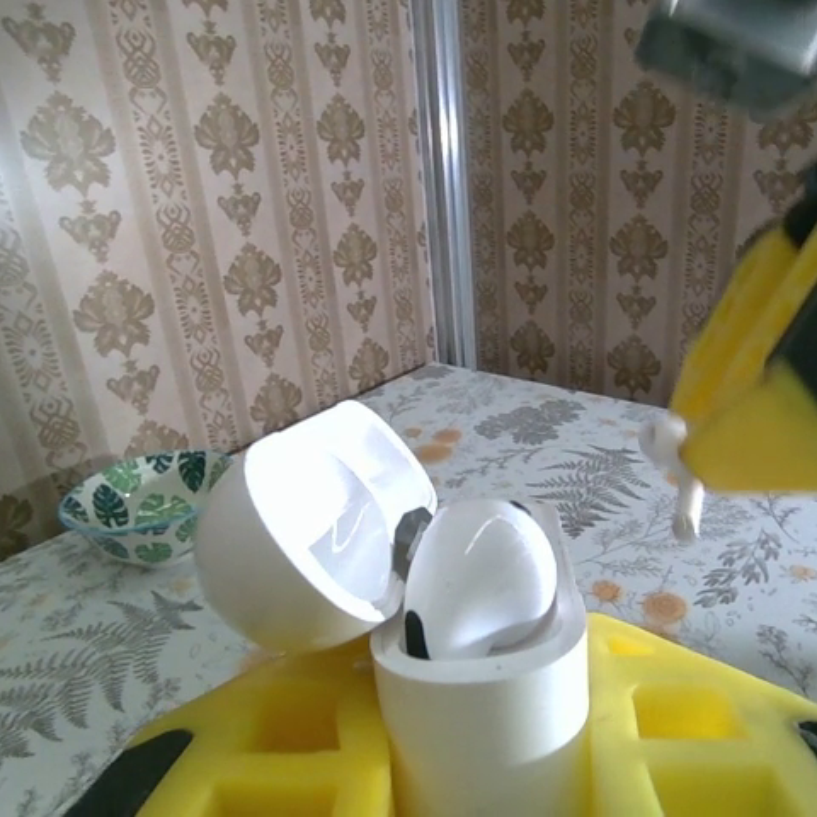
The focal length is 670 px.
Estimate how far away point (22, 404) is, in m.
0.52
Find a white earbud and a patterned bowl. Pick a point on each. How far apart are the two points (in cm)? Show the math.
White earbud: at (482, 574), depth ~ 6.5 cm
Patterned bowl: at (133, 509), depth ~ 52.7 cm
Offset in the image plane ~ 28.6 cm
Depth offset = 52.7 - 6.5 = 46.2 cm
Total distance = sqrt(offset in the image plane**2 + depth offset**2) = sqrt(28.6**2 + 46.2**2) = 54.3 cm
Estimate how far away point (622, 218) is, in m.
0.73
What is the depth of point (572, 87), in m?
0.71
